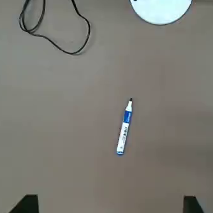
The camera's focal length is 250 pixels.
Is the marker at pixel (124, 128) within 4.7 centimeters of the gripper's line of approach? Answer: yes
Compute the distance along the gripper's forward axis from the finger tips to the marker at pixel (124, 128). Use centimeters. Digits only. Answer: 42.1
